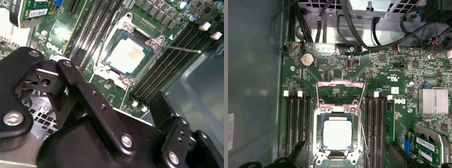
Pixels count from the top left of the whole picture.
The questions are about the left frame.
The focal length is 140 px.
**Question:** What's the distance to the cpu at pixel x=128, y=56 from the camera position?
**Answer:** The camera is 20.3 centimeters from the cpu at pixel x=128, y=56.

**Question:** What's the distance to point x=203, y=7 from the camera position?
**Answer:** The camera is 17.2 centimeters from point x=203, y=7.

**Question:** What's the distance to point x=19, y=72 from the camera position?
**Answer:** The camera is 7.1 centimeters from point x=19, y=72.

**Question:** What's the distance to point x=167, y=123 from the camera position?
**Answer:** The camera is 11.3 centimeters from point x=167, y=123.

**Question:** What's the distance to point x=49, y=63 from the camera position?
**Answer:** The camera is 9.7 centimeters from point x=49, y=63.

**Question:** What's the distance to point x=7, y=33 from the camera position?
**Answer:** The camera is 20.0 centimeters from point x=7, y=33.

